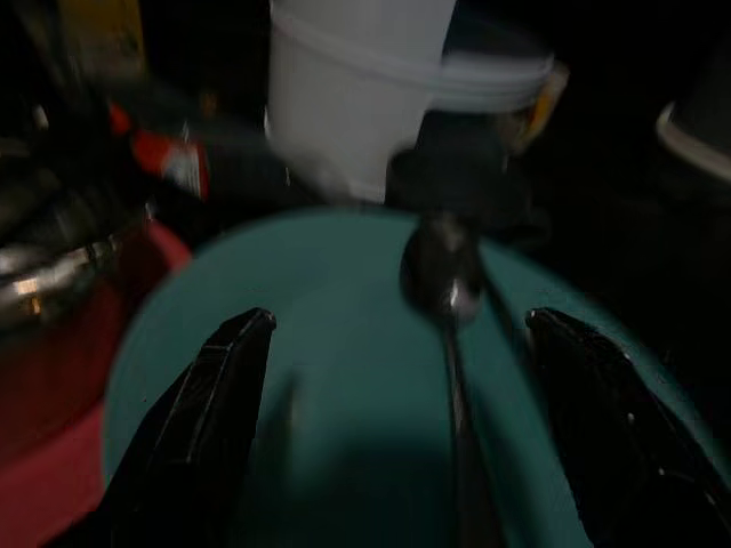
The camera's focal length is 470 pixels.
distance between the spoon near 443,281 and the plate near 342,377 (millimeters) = 62
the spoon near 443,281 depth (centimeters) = 20.2
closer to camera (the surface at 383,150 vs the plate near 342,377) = plate near 342,377
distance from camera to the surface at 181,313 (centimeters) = 16.2
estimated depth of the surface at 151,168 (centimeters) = 30.9
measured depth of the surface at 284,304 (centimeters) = 19.2
